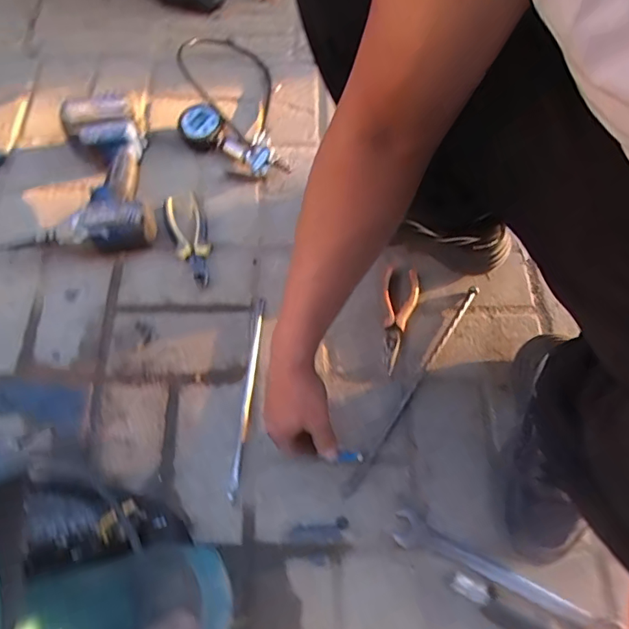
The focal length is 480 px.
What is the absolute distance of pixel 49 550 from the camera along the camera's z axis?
0.333m

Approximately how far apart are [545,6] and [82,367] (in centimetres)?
61.7

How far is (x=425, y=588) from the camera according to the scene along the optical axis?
1.722 feet

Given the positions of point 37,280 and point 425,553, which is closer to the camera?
point 425,553

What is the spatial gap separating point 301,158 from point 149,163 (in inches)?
9.19

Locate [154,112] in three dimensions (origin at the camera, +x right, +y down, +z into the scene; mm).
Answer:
(-263, -332, 798)

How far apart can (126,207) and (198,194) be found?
12.2 cm

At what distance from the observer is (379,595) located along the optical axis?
1.728 ft

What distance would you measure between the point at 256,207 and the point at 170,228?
131 millimetres

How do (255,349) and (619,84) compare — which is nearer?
(619,84)

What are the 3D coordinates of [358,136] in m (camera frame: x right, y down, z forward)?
(0.033, -0.134, 0.365)

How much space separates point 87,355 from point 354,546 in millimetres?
410

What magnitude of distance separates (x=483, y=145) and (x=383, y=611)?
50.3cm

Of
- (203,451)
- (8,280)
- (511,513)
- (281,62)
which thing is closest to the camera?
(511,513)

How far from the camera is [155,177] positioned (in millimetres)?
744

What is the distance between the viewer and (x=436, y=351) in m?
0.644

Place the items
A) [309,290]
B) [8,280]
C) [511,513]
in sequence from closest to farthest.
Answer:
[309,290], [511,513], [8,280]

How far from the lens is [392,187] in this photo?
1.296ft

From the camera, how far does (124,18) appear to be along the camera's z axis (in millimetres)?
824

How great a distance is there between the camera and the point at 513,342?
0.658 meters

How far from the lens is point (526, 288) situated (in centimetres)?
69.3

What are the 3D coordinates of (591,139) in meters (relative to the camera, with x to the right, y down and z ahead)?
(0.191, -0.121, 0.335)

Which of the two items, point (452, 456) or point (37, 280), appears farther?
point (37, 280)
